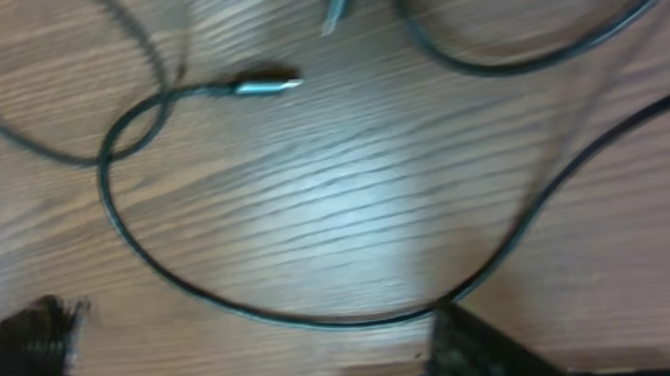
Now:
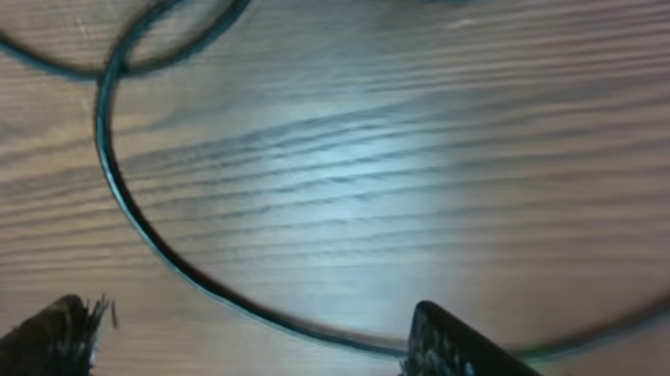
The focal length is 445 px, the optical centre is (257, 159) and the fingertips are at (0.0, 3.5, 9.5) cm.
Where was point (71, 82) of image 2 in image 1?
[83, 169]
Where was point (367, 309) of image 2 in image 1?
[306, 294]
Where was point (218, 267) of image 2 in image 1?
[198, 276]
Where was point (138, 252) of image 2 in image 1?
[144, 272]
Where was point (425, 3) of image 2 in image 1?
[262, 98]
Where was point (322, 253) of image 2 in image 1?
[262, 256]
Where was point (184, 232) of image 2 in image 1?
[170, 254]
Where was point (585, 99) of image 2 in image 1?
[377, 134]
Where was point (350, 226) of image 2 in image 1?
[273, 234]
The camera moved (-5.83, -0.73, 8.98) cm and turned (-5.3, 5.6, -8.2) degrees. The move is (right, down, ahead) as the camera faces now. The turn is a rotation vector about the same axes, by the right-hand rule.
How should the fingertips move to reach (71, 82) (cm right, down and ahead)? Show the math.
Match in image 1: (83, 169)
Lens distortion: small
Corrected for the turn = (83, 169) rotated by (5.3, -5.6, 8.2) degrees = (33, 98)
Shift in x = 33 - 71 = -38 px
Pixels from centre = 33 - 257 = -224 px
Depth = (focal length · move right - pixels from centre · move ahead) / shift = (445 · (-5.83) - (-224) · 8.98) / (-38) = (-2594.35 - (-2011.52)) / (-38) = -582.83 / (-38) = 15.3 cm
Right of the camera = (x - centre x) · depth / focal length = (71 - 257) · 15.3 / 445 = -6.4 cm
Down from the camera = (y - centre y) · depth / focal length = (82 - 159) · 15.3 / 445 = -2.6 cm
From the fingertips = (right, down, depth) - fingertips = (-6.4, -2.6, 15.3) - (0.0, 3.5, 9.5) = (-6.4, -6.1, 5.8) cm
If I closed now, would that point be between the fingertips? no
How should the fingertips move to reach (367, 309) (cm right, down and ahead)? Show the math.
Match in image 1: (306, 294)
Lens distortion: small
Corrected for the turn = (306, 294) rotated by (5.3, -5.6, 8.2) degrees = (246, 252)
Shift in x = 246 - 367 = -121 px
Pixels from centre = 246 - 257 = -11 px
Depth = (focal length · move right - pixels from centre · move ahead) / shift = (445 · (-5.83) - (-11) · 8.98) / (-121) = (-2594.35 - (-98.78)) / (-121) = -2495.57 / (-121) = 20.6 cm
Right of the camera = (x - centre x) · depth / focal length = (367 - 257) · 20.6 / 445 = 5.1 cm
Down from the camera = (y - centre y) · depth / focal length = (309 - 159) · 20.6 / 445 = 6.9 cm
From the fingertips = (right, down, depth) - fingertips = (5.1, 6.9, 20.6) - (0.0, 3.5, 9.5) = (5.1, 3.4, 11.1) cm
If I closed now, would that point be between the fingertips? no
